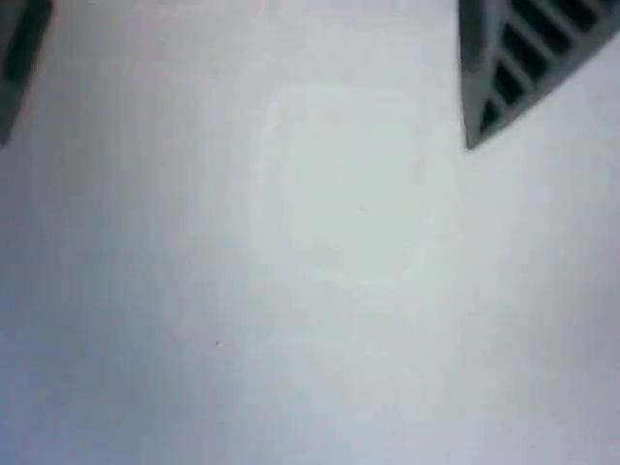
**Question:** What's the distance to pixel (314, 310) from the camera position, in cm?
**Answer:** 23.5 centimetres

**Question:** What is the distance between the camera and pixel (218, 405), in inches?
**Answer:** 9.3 inches

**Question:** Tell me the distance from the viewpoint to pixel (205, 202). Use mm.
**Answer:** 230 millimetres

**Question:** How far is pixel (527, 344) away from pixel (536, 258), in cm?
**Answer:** 4.7 centimetres

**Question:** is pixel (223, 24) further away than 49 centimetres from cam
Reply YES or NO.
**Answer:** NO

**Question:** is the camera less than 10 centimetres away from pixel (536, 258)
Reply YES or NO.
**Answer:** NO

